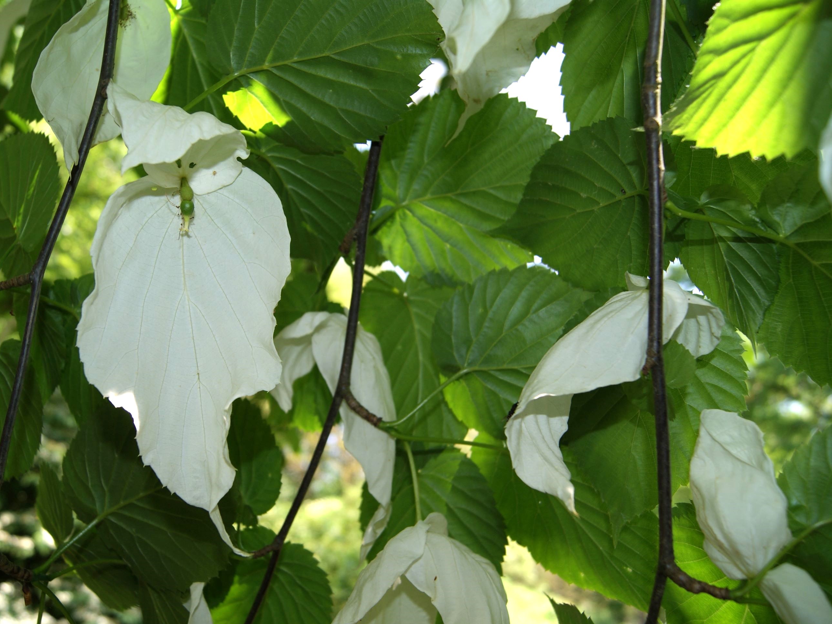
* **estimated depth of the spot at (356, 368):** 430 mm.
* **estimated depth of the spot at (825, 103):** 266 mm.
* **estimated depth of the drooping white bract pair seen at (185, 292):** 334 mm.
* **estimated depth of the spot at (598, 467):** 359 mm.
* **estimated depth of the spot at (699, 246):** 404 mm.
* **distance the spot at (825, 103) to the drooping white bract pair seen at (185, 292):** 222 mm.
